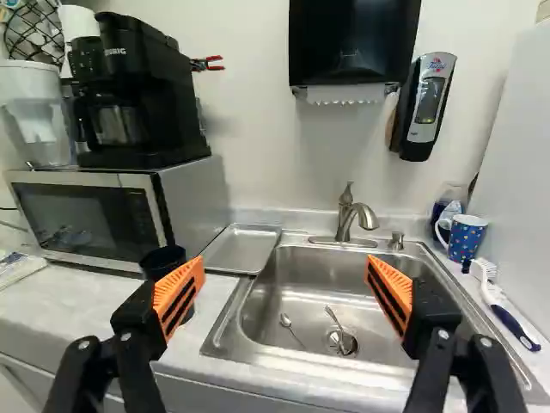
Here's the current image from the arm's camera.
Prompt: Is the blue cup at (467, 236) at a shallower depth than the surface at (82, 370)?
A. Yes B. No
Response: B

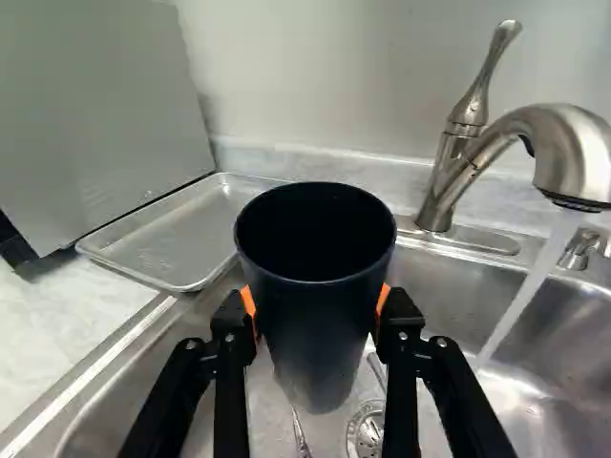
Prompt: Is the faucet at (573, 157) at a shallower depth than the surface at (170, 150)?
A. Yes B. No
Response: A

